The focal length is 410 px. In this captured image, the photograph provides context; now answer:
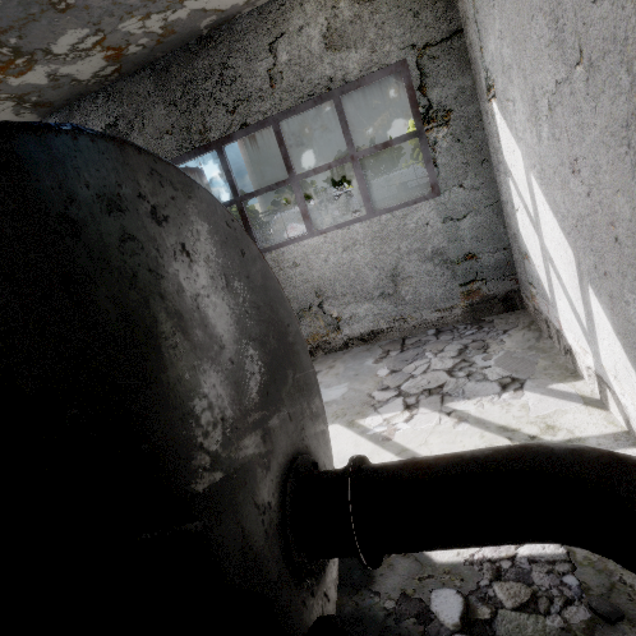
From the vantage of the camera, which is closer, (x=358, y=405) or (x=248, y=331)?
(x=248, y=331)

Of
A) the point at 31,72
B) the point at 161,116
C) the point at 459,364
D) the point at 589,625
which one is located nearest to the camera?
the point at 589,625

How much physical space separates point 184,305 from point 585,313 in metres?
4.28

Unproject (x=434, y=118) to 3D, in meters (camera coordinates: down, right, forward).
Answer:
(-3.66, 2.14, 7.40)

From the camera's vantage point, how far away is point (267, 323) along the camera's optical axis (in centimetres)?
325

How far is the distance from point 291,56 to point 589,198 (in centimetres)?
631

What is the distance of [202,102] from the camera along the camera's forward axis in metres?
8.25

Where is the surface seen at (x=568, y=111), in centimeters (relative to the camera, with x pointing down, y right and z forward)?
(-178, 217, 348)

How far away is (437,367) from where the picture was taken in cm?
667

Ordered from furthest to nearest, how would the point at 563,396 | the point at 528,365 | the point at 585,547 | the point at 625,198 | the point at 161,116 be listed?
the point at 161,116 > the point at 528,365 > the point at 563,396 > the point at 625,198 > the point at 585,547

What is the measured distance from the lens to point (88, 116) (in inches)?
350

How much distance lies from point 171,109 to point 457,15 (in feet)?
18.6

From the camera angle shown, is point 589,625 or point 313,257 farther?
point 313,257

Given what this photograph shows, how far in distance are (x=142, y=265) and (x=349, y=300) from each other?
6977 millimetres

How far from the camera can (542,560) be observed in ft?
10.3

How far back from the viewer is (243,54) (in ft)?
25.6

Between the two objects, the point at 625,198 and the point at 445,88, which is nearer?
the point at 625,198

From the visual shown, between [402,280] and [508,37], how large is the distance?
15.1ft

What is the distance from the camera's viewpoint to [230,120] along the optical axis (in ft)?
27.0

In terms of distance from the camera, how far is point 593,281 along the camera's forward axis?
13.0 ft

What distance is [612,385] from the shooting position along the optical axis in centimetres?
421

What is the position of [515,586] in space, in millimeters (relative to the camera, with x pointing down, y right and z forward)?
(1986, 1458, 3025)

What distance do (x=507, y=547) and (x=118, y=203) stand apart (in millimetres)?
3761
